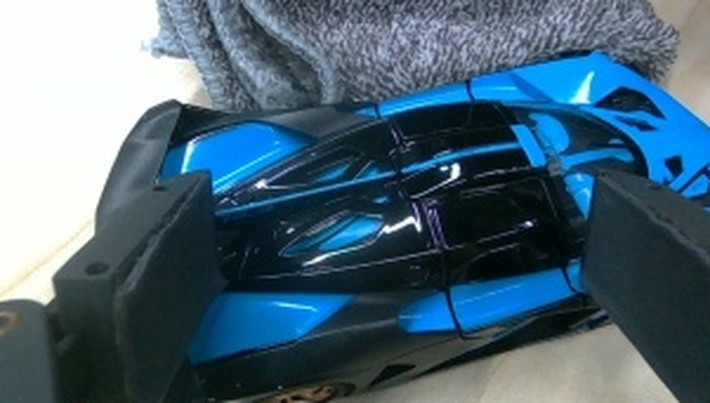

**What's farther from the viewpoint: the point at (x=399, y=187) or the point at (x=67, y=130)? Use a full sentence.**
Given the point at (x=399, y=187) and the point at (x=67, y=130), the farther one from the lens is the point at (x=67, y=130).

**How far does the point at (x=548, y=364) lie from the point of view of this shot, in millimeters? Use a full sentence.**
The camera is separated from the point at (x=548, y=364) by 119 millimetres.

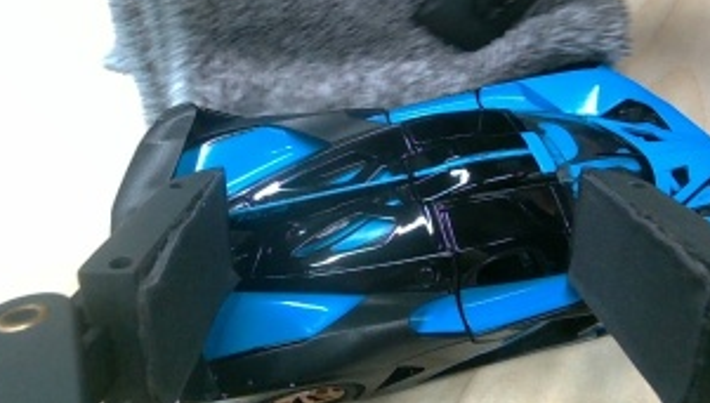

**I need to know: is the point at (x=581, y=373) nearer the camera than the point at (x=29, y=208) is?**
yes

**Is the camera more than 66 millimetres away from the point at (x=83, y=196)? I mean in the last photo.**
yes

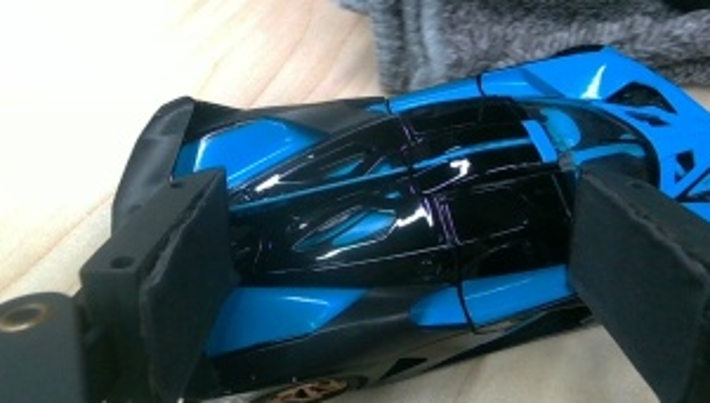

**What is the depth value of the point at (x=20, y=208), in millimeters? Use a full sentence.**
The z-distance from the camera to the point at (x=20, y=208) is 144 millimetres.

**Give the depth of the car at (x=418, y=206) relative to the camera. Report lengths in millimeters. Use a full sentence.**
The depth at the car at (x=418, y=206) is 94 millimetres.

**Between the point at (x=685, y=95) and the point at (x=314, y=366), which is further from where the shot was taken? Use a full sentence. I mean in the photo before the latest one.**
Between the point at (x=314, y=366) and the point at (x=685, y=95), the object deeper in the scene is the point at (x=685, y=95).

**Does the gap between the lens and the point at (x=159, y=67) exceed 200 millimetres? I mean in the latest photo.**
no

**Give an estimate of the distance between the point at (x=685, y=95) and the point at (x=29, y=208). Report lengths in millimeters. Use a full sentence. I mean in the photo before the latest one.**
The Euclidean distance from the point at (x=685, y=95) to the point at (x=29, y=208) measures 208 millimetres.

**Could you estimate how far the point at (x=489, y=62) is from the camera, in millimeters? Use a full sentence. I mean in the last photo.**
The point at (x=489, y=62) is at a depth of 151 millimetres.

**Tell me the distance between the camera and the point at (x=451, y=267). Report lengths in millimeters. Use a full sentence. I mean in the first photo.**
The depth of the point at (x=451, y=267) is 106 millimetres.

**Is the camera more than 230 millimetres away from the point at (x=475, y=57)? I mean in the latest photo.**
no

